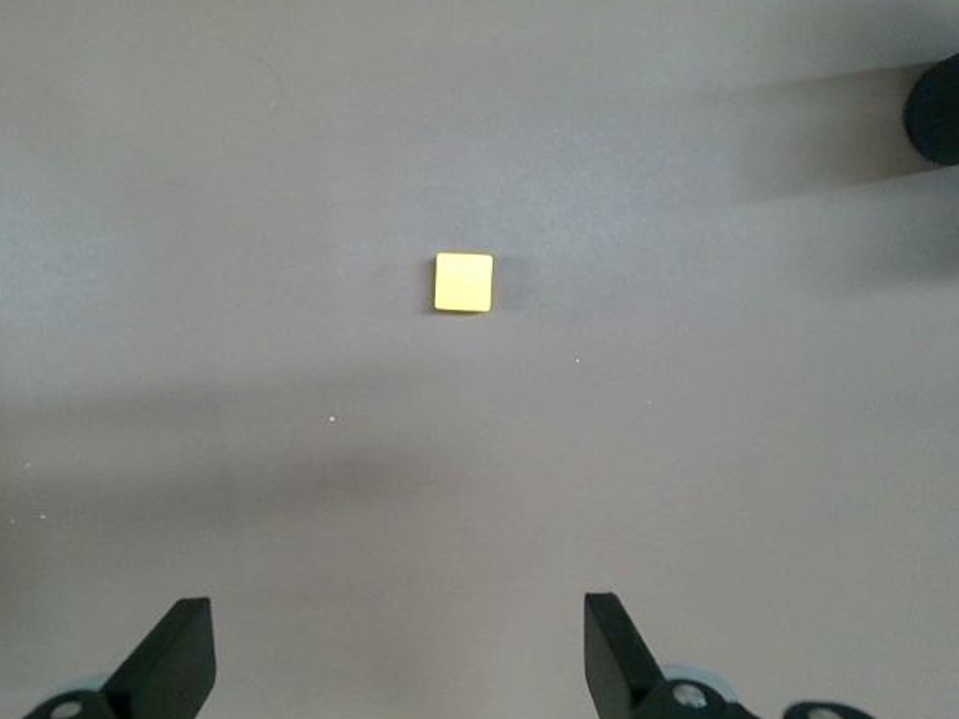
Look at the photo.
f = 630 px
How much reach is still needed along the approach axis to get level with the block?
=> 407 mm
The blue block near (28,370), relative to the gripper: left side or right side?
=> can't see any blue block
